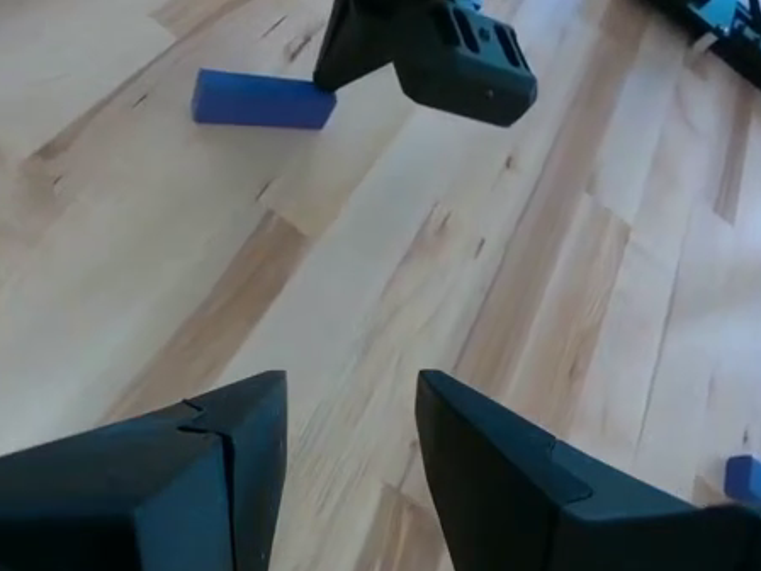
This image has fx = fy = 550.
Laterally, the blue block at pixel (238,99) lies away from the gripper tips by 0.045 meters left.
For the fingers to point right at the blue block at pixel (238,99), the wrist-cam view says move up.
